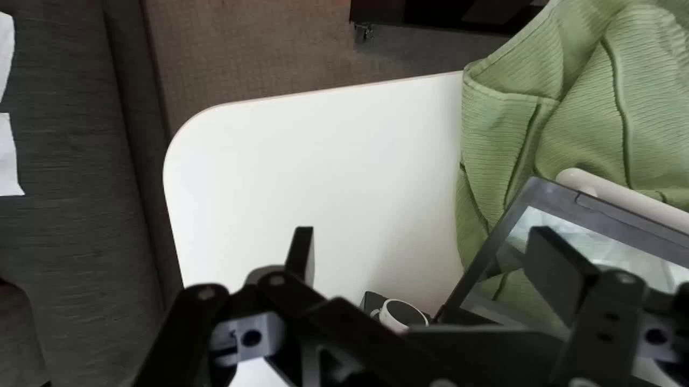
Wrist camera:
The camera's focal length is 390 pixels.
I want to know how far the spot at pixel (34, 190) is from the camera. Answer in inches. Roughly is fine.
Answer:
about 30 in
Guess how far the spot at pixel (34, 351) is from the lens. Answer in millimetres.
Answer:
about 802 mm
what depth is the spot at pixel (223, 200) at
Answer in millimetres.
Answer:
about 405 mm
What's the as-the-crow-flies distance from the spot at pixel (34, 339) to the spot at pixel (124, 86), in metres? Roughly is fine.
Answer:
about 0.58 m
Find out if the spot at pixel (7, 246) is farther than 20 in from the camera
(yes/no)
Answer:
yes
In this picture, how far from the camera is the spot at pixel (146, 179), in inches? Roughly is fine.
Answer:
about 39 in
